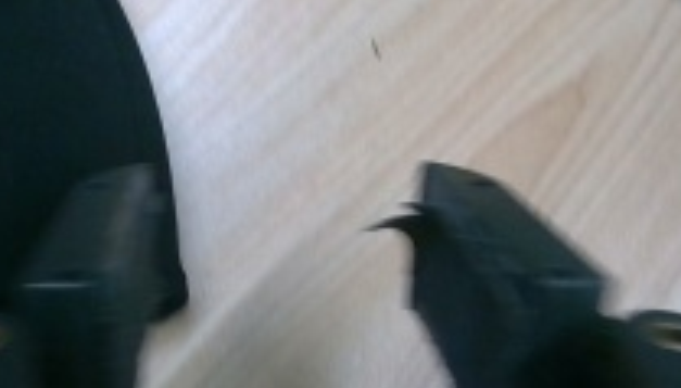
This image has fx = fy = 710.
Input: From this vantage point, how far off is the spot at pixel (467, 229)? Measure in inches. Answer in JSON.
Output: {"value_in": 3.6}
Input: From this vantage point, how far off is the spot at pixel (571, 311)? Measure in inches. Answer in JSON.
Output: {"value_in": 3.1}
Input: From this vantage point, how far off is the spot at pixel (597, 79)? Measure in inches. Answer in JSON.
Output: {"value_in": 6.8}
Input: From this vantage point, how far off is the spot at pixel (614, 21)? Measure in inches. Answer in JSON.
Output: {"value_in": 7.1}
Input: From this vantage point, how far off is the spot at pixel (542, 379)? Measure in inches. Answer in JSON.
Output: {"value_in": 3.1}
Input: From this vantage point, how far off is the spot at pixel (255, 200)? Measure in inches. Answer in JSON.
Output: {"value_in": 5.6}
